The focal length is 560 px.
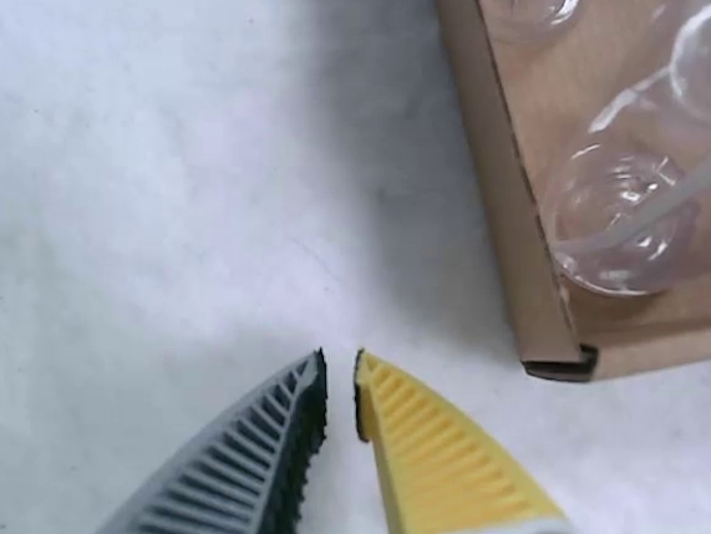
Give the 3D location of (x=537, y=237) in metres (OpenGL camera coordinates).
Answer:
(0.038, 0.006, -0.117)

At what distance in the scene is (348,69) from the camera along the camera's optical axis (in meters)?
0.170

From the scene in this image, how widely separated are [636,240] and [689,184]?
0.021 meters

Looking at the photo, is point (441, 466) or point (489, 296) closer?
point (441, 466)

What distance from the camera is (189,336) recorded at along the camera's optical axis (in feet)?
0.520

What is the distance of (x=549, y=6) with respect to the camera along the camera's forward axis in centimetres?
16.5

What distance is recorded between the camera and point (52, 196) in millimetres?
167

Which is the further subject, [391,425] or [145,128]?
[145,128]

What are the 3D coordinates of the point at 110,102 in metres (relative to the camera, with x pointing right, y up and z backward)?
(-0.074, 0.050, -0.172)

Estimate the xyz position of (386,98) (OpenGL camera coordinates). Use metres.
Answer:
(0.009, 0.050, -0.168)

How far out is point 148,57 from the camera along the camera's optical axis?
174mm

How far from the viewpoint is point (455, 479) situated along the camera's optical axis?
96 millimetres

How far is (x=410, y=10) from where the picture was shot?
0.173 m

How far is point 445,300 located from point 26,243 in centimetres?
12.2

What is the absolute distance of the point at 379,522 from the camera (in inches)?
5.87

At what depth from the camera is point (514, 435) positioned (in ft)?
0.492

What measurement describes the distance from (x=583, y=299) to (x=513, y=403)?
3.5cm

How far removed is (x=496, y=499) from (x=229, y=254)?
0.101m

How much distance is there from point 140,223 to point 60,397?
0.053 m

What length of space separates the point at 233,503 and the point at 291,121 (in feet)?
0.375
